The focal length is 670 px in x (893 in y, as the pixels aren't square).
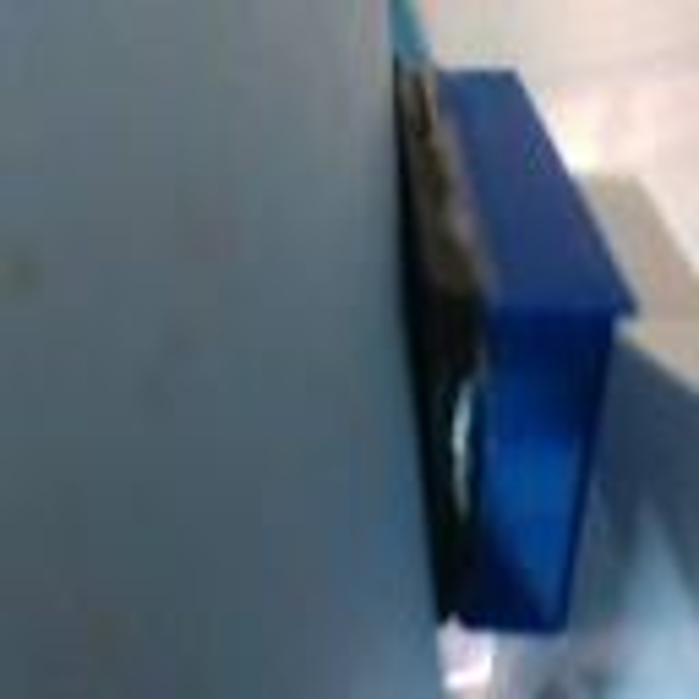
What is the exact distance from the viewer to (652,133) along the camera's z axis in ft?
1.129

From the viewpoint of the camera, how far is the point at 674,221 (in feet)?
1.236

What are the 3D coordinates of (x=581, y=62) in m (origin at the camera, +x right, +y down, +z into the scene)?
(0.108, -0.099, 0.317)

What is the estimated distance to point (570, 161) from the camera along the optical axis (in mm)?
345

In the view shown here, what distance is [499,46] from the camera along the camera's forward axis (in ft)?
1.003

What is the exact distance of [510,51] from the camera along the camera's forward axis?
0.308 metres

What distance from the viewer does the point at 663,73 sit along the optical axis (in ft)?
1.074

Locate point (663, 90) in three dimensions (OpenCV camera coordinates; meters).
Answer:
(0.153, -0.094, 0.332)

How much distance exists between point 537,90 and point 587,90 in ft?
0.082

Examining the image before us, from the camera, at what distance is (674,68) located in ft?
1.072

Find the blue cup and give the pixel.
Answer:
(537, 461)

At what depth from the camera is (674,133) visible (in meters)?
0.346
